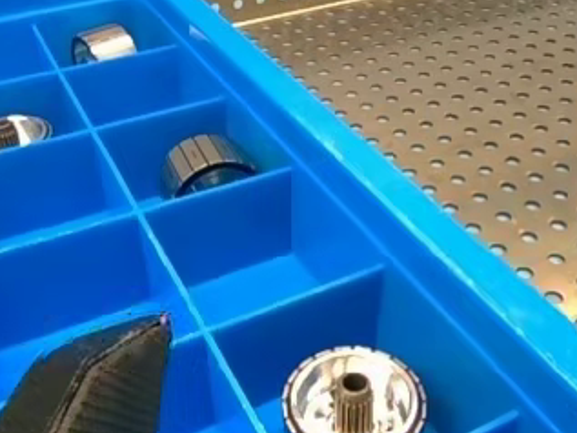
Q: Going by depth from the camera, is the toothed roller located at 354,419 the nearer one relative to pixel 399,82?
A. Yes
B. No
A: A. Yes
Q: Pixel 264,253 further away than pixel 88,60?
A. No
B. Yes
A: A. No
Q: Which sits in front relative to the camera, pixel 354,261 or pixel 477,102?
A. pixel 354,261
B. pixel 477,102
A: A. pixel 354,261
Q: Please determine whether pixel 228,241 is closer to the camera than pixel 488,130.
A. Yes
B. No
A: A. Yes
